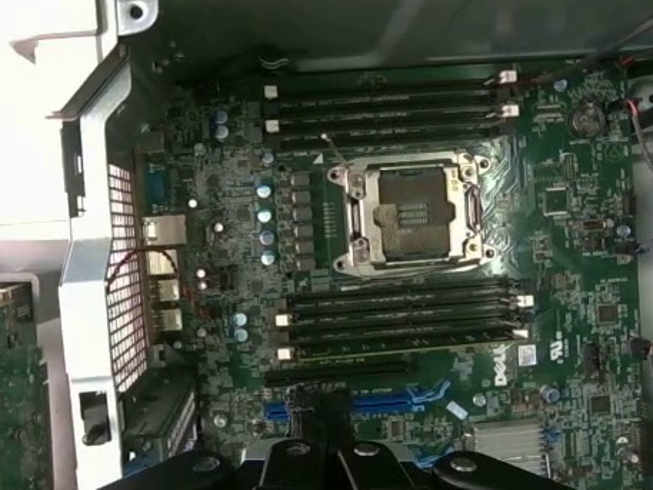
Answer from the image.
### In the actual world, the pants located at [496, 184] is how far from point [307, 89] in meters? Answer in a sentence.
The camera can't see the pants from here.

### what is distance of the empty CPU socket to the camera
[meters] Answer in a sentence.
The empty CPU socket appears at a camera distance of 0.353 m.

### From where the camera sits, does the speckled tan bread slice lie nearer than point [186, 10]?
I don't see any speckled tan bread slice in this image.

